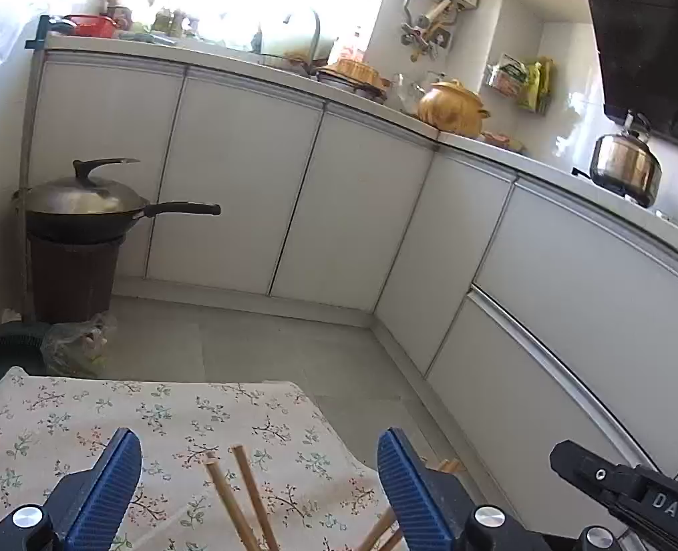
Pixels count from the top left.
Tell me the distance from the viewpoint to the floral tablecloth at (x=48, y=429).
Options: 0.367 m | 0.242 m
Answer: 0.367 m
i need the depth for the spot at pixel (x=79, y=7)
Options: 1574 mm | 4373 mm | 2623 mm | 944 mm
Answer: 944 mm
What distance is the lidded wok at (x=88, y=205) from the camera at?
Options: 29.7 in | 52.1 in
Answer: 29.7 in
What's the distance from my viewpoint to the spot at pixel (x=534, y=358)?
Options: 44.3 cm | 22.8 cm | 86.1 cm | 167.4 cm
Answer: 86.1 cm
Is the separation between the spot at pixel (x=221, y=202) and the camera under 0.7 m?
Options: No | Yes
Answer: No
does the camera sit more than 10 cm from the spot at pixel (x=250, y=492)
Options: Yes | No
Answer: Yes
